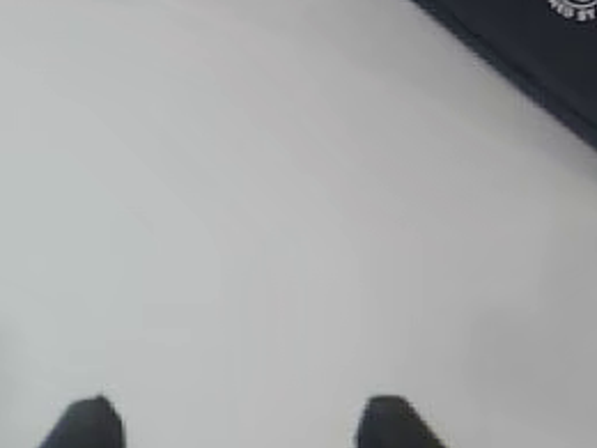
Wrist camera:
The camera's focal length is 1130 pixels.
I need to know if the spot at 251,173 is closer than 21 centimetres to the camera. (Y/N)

N.

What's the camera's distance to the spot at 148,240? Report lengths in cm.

42.6 centimetres.

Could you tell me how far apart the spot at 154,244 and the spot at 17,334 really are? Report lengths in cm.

6.1 centimetres.

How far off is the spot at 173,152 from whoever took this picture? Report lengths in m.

0.450 metres.

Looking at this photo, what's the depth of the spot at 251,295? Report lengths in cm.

41.3 centimetres.

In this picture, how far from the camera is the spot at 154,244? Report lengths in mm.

425 millimetres.

